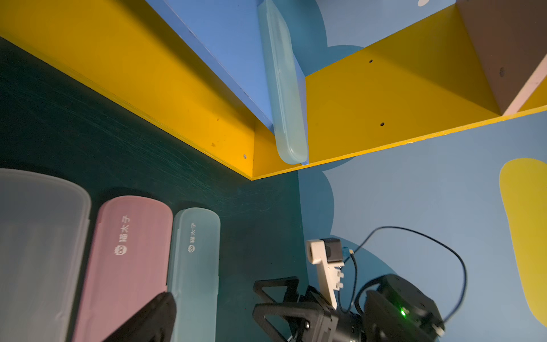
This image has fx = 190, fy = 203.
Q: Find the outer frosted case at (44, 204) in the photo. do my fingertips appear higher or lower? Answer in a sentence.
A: The fingertips are lower in the photo.
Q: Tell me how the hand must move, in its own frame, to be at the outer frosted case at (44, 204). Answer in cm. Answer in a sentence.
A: The move is 19.3 centimetres left, 0.2 centimetres up and 7.7 centimetres forward.
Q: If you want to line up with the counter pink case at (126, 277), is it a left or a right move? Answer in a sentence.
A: I'm going with left.
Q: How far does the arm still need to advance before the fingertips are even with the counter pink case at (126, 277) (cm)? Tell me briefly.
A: Around 7.8 centimetres to go.
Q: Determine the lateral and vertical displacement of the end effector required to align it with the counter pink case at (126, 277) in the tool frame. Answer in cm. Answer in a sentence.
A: Aligning the claw with the counter pink case at (126, 277) in the gripper's frame takes 15.2 centimetres left and 8.3 centimetres down.
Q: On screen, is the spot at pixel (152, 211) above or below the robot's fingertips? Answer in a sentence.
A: In the photo, the spot at pixel (152, 211) is above the robot's fingertips.
